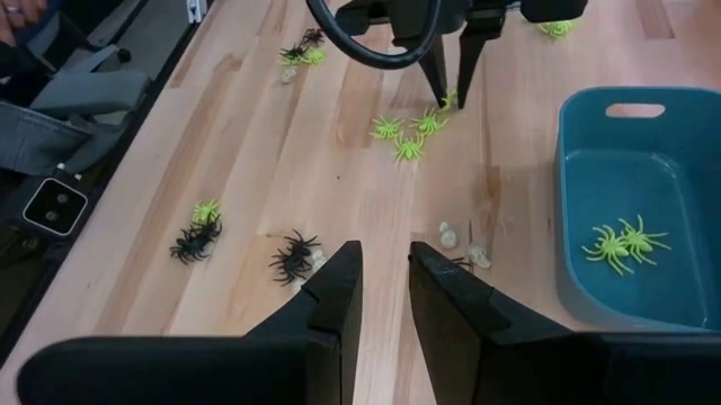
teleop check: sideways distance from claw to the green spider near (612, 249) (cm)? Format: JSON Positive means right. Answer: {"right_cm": 15.7}
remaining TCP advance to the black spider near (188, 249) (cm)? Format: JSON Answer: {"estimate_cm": 18.2}
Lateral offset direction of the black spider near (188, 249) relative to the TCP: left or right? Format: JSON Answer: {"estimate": "left"}
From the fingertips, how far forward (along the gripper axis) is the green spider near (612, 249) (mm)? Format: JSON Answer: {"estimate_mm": 117}
